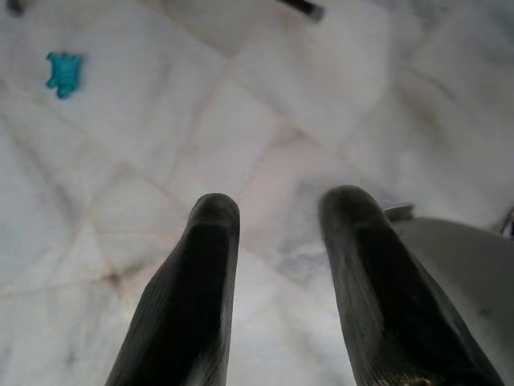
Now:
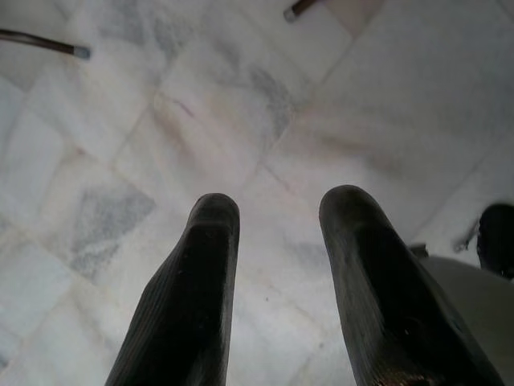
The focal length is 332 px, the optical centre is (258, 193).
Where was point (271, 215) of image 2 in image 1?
hidden
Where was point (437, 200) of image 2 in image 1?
hidden
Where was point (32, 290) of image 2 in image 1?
out of view
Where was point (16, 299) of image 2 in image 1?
out of view
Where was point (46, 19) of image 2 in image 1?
out of view
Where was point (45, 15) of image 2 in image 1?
out of view
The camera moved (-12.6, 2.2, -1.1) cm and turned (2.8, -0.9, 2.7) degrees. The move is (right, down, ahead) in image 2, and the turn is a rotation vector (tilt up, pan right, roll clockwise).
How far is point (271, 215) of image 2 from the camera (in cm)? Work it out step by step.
Match in image 1: hidden, so can't triangulate
Estimated depth ≈ 66.2 cm
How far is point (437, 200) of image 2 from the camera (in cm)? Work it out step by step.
Match in image 1: hidden, so can't triangulate
Estimated depth ≈ 60.3 cm
